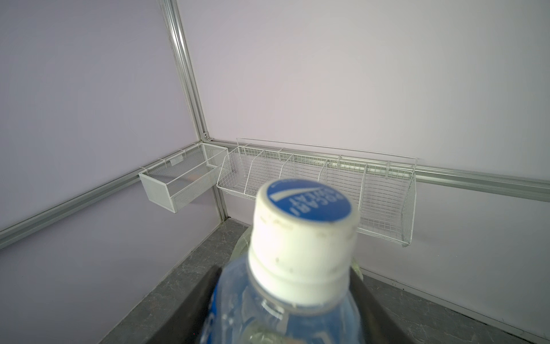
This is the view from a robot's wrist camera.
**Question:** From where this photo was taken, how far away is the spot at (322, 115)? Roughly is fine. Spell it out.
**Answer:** Fifty-five centimetres

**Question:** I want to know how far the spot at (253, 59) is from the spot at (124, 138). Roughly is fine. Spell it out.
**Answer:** Forty-six centimetres

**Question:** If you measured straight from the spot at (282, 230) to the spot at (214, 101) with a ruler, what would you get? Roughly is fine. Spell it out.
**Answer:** Seventy-six centimetres

